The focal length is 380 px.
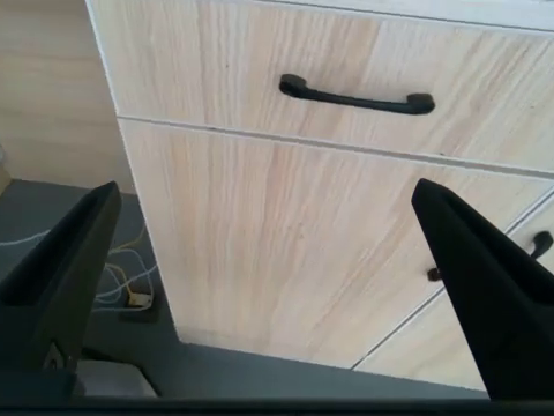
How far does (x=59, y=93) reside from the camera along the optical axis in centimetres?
93.7

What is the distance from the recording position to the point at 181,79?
309 millimetres

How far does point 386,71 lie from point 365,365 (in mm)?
788

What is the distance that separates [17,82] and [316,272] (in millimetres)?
908

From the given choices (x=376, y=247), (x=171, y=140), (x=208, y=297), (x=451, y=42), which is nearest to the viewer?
(x=451, y=42)

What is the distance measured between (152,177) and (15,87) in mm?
802

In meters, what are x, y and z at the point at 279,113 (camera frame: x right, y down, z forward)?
(0.002, -0.081, 0.331)

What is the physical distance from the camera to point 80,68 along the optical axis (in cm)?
87.6

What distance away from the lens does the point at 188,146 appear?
370mm

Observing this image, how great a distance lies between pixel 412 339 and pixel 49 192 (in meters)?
1.157

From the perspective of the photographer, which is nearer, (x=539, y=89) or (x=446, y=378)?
(x=539, y=89)

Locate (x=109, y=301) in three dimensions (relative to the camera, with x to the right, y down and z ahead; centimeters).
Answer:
(-47.9, 26.6, 104.9)

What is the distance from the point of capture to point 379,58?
28.6 centimetres

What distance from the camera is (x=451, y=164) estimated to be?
0.367m

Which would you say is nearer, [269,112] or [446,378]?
[269,112]

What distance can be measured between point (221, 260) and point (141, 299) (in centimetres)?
61.0

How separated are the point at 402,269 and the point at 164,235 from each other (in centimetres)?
32.6

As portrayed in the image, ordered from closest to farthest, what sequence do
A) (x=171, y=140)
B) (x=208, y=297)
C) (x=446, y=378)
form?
(x=171, y=140) → (x=208, y=297) → (x=446, y=378)

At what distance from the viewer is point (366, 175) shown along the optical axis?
386 mm

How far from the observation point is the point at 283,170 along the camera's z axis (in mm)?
390

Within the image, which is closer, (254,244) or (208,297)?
(254,244)

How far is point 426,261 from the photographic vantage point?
0.510 meters

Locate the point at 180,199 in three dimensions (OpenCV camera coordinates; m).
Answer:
(-0.114, -0.010, 0.445)
